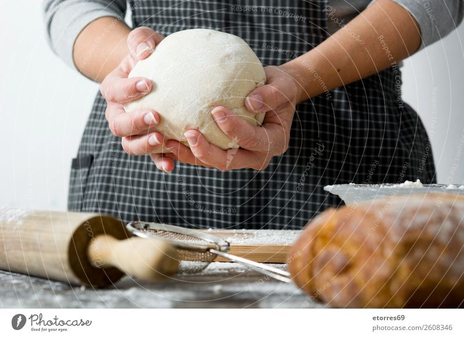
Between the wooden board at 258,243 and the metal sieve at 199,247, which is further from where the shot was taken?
The wooden board.
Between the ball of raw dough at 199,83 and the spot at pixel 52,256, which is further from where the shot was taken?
The ball of raw dough at 199,83.
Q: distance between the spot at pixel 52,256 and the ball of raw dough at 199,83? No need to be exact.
25 centimeters.
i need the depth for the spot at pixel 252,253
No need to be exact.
76 centimeters.
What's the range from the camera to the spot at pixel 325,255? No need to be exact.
53 centimeters.
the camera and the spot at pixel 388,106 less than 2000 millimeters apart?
Yes.
